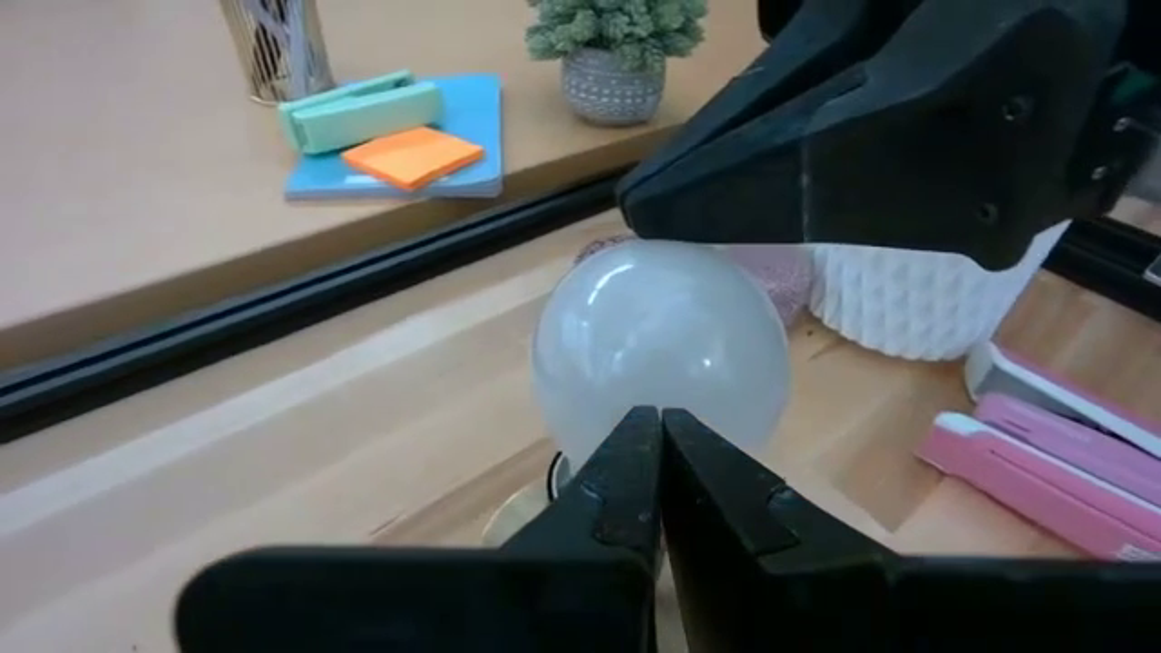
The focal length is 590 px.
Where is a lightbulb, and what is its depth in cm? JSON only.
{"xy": [659, 334], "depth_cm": 12.1}
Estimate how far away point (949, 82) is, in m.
0.102
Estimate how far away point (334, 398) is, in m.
0.291
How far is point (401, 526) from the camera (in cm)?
24.2
